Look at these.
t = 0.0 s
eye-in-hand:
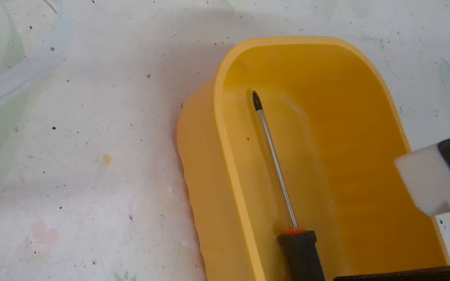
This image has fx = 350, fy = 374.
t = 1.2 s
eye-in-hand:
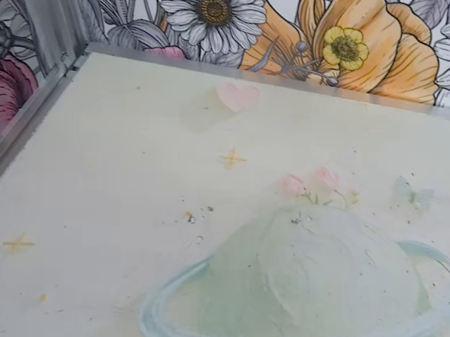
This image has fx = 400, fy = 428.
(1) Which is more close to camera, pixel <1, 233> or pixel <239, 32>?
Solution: pixel <1, 233>
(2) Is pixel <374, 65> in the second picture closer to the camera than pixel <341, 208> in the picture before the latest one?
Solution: no
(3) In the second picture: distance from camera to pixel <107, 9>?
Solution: 0.542 m
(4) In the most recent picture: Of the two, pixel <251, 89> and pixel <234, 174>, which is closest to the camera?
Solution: pixel <234, 174>
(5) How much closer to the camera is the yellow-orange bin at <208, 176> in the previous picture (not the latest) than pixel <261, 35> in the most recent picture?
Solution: 0.287 m
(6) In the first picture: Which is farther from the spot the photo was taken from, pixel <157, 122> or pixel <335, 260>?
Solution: pixel <335, 260>
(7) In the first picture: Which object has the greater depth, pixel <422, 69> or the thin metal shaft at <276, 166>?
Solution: pixel <422, 69>
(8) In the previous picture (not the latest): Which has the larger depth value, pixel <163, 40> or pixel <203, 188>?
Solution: pixel <163, 40>
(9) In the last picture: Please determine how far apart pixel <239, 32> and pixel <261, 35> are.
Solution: 0.028 m
